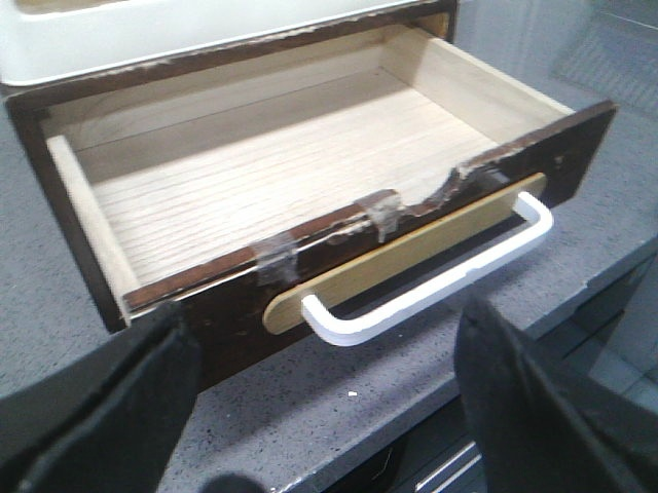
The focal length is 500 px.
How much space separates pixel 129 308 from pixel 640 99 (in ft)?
2.42

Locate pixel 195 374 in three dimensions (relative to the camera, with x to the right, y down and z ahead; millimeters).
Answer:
(-29, 33, 110)

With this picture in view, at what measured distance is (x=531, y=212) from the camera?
304 mm

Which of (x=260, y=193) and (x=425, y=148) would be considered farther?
(x=425, y=148)

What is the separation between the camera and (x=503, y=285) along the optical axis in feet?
1.46

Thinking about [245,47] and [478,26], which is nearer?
[245,47]

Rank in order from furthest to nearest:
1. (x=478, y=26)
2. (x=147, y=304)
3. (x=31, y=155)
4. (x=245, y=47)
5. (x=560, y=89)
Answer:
(x=478, y=26) → (x=560, y=89) → (x=245, y=47) → (x=31, y=155) → (x=147, y=304)

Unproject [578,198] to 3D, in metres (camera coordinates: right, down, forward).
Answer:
(0.261, -0.026, 0.533)

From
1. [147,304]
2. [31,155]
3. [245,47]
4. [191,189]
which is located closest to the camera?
[147,304]

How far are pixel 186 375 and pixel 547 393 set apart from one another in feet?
0.22

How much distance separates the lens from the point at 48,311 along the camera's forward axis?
425 mm

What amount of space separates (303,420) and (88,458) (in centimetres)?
29.9

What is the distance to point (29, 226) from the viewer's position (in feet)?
1.66

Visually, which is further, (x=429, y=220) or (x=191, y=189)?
(x=191, y=189)

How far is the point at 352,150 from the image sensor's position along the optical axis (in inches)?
15.61

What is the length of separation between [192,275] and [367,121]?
0.862 ft

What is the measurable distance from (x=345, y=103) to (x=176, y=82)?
0.14 meters

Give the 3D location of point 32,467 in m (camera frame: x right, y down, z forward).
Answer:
(-0.037, 0.030, 0.062)

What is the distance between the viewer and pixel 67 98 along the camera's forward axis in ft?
0.96

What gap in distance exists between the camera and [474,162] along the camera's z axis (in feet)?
0.89

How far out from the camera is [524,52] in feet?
2.67

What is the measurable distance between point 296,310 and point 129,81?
0.17 metres

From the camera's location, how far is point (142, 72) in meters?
0.31
